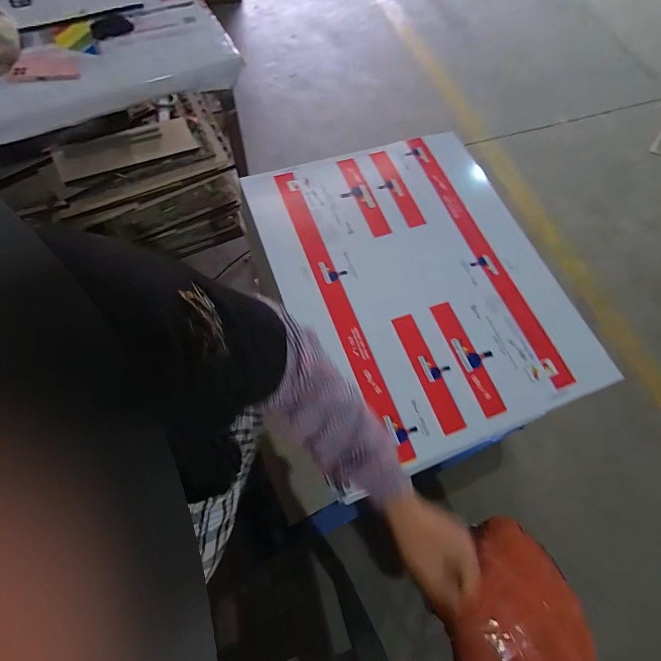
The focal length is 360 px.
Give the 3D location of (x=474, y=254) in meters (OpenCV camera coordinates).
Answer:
(0.336, -0.177, 0.827)

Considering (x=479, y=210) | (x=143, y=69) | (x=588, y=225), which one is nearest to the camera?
(x=479, y=210)

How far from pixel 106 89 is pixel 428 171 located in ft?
2.957

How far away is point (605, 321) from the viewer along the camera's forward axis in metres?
2.233

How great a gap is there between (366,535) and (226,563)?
0.502 m

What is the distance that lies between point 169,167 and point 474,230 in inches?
42.81

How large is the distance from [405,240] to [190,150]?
3.150 feet

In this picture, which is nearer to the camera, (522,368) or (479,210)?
(522,368)

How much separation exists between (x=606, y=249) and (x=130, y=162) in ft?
8.724

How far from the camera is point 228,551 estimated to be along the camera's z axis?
1.245 meters

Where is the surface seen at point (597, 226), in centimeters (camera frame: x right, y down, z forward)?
(170.0, -66.3, 225.8)

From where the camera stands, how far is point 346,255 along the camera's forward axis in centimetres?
78.8

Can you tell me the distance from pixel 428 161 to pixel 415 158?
0.034 meters

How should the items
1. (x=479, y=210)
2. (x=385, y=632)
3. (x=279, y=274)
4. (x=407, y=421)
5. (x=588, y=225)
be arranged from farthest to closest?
(x=588, y=225), (x=385, y=632), (x=479, y=210), (x=279, y=274), (x=407, y=421)

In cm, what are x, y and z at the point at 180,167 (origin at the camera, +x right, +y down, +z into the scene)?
(-54.5, -59.2, 129.1)

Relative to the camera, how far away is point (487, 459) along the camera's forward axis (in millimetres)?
1465

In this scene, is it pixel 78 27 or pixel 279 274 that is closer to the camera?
pixel 279 274

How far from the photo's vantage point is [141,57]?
99.2cm

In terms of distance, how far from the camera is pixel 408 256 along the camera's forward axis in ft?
2.619

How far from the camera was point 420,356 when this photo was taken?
0.709 m

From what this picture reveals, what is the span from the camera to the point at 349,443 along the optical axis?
387 millimetres

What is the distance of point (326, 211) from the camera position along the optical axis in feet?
2.722

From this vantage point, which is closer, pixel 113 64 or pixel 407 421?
pixel 407 421
